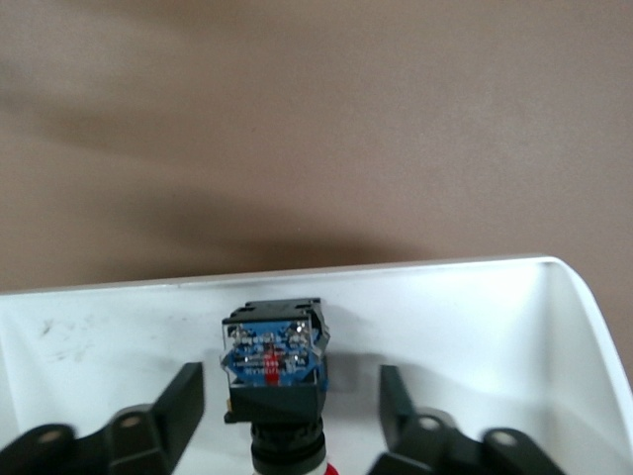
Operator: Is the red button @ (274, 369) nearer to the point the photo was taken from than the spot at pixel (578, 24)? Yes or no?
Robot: yes
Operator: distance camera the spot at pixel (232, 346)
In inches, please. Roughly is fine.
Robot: 6 inches
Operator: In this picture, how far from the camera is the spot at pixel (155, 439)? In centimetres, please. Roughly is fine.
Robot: 10 centimetres
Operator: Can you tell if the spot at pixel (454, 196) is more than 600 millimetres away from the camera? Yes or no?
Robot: no
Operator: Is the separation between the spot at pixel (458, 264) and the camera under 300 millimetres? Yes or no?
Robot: yes
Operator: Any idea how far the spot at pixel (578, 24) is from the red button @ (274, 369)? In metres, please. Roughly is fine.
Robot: 0.30 metres
